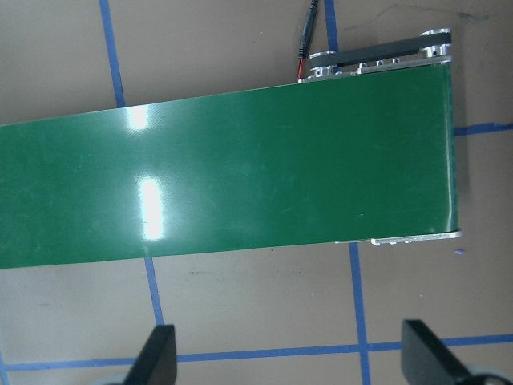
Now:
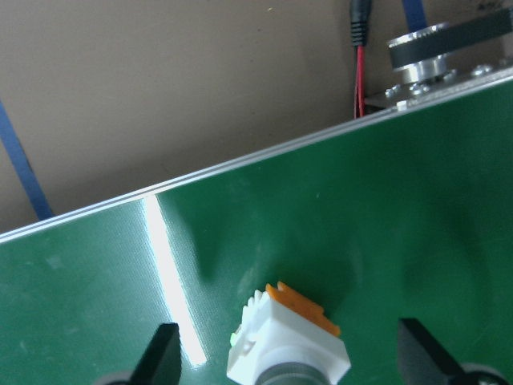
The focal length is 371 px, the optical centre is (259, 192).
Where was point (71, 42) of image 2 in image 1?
[159, 31]
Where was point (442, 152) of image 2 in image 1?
[313, 104]
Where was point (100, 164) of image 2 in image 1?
[159, 96]
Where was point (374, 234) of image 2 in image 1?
[279, 138]
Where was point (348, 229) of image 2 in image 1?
[267, 133]
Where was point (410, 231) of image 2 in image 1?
[295, 139]
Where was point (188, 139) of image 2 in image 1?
[207, 91]
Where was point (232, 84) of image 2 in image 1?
[235, 67]
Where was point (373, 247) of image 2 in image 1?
[277, 144]
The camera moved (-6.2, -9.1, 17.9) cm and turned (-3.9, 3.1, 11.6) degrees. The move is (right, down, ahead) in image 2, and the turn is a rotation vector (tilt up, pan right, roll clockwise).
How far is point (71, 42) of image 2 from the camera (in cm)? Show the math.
In image 1: (159, 31)
Lens distortion: small
Without the rotation = (159, 31) rotated by (3.9, -3.1, -11.6) degrees = (99, 24)
Disparity in x = 99 - 71 = 28 px
Pixels from centre = 99 - 259 = -160 px
Depth = (focal length × move right - pixels from centre × move ahead) / disparity = (371 × (-6.2) - (-160) × 17.9) / 28 = (-2300.2 - (-2864)) / 28 = 563.8 / 28 = 20.1 cm
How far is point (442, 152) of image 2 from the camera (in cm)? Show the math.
In image 1: (313, 104)
Lens distortion: small
Without the rotation = (313, 104) rotated by (3.9, -3.1, -11.6) degrees = (272, 70)
Disparity in x = 272 - 442 = -170 px
Pixels from centre = 272 - 259 = 13 px
Depth = (focal length × move right - pixels from centre × move ahead) / disparity = (371 × (-6.2) - 13 × 17.9) / (-170) = (-2300.2 - 232.7) / (-170) = -2532.9 / (-170) = 14.9 cm
